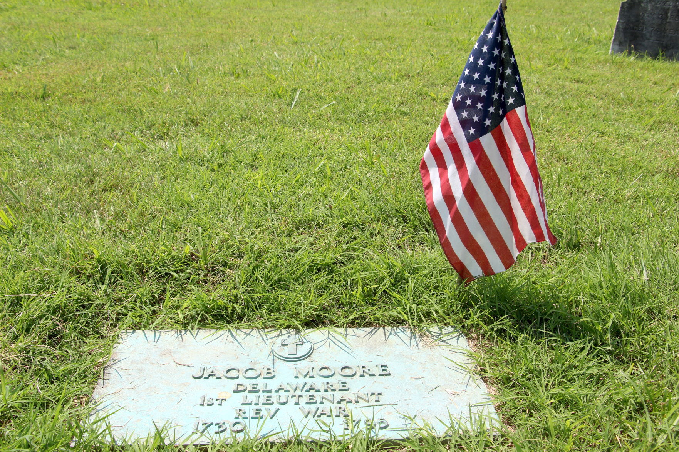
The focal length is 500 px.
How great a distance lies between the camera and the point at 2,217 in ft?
8.86

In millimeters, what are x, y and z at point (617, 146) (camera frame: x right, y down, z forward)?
(2159, -619, 3879)

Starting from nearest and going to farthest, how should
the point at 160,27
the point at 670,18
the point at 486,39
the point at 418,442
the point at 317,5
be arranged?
the point at 418,442 < the point at 486,39 < the point at 670,18 < the point at 160,27 < the point at 317,5

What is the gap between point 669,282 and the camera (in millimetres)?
2387

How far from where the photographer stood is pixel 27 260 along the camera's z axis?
2.46m

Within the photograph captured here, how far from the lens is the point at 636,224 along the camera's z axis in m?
2.90

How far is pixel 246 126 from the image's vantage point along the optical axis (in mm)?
4062

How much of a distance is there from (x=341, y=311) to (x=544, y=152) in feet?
7.47

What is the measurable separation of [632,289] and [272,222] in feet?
6.09

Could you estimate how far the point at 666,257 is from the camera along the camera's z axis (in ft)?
8.29

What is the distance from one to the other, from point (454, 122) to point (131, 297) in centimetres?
168

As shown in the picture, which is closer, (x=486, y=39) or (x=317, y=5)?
(x=486, y=39)

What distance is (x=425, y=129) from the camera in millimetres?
4066

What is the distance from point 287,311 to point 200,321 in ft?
1.29

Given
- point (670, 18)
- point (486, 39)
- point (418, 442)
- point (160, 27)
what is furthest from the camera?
point (160, 27)

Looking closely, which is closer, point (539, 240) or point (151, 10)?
point (539, 240)

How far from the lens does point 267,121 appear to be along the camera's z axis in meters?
4.15

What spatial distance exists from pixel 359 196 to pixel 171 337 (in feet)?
4.64

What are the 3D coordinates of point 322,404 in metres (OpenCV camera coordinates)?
(-0.06, 0.66, 1.86)

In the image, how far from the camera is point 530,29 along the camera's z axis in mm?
7219

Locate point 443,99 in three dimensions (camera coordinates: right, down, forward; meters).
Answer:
(0.98, -1.19, 4.70)

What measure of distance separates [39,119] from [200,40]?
3001mm
